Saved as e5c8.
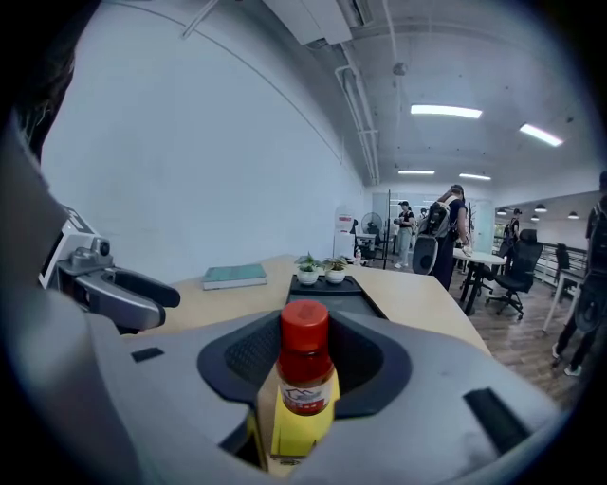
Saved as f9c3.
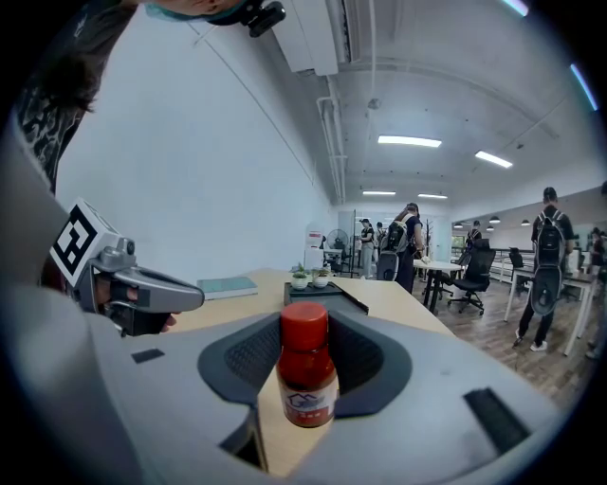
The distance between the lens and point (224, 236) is 814mm.
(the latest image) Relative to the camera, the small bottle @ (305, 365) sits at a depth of 89mm.
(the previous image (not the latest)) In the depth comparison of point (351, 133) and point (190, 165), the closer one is point (190, 165).
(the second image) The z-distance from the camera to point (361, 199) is 4875mm.
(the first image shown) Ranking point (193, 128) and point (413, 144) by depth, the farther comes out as point (413, 144).
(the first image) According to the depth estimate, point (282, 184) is 1114mm from the camera.
